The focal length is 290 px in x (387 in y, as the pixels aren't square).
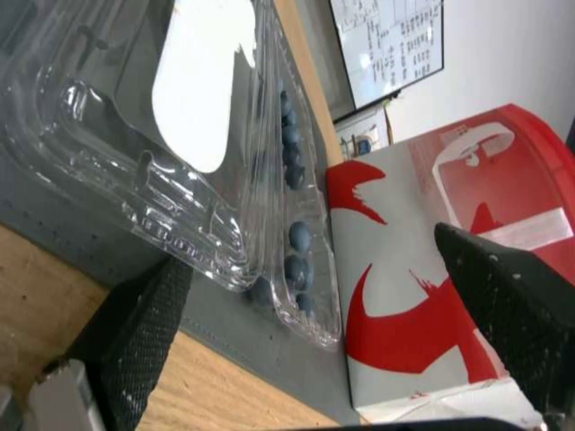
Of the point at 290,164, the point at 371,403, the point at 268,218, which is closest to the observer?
the point at 268,218

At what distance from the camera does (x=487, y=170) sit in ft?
1.18

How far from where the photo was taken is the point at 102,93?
3.74 inches

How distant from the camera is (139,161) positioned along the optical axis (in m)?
0.10

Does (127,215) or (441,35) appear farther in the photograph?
(441,35)

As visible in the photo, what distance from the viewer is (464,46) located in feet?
8.56

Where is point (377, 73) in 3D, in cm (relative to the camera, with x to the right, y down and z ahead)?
(87.0, -105.6, 282.4)

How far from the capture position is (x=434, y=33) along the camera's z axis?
2.54m

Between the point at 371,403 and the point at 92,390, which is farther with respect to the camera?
the point at 371,403

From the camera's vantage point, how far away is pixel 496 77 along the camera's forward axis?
2.78 meters

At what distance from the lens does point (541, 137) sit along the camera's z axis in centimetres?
34.4

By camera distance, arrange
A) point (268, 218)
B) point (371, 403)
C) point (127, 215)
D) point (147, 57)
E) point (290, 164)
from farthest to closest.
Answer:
point (371, 403)
point (290, 164)
point (268, 218)
point (147, 57)
point (127, 215)

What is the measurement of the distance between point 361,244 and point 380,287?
2.23 inches

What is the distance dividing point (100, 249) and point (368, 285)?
347mm

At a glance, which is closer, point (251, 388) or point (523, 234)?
point (251, 388)

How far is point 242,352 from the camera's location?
14.4cm

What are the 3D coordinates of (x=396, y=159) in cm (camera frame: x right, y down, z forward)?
(17.0, -6.8, 45.6)

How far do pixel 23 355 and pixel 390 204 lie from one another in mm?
409

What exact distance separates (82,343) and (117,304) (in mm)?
12

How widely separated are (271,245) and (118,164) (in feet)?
0.34

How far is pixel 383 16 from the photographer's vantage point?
246.6cm

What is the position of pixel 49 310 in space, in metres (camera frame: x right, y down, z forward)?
(-0.060, 0.018, 0.072)

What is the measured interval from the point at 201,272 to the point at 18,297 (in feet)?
0.20
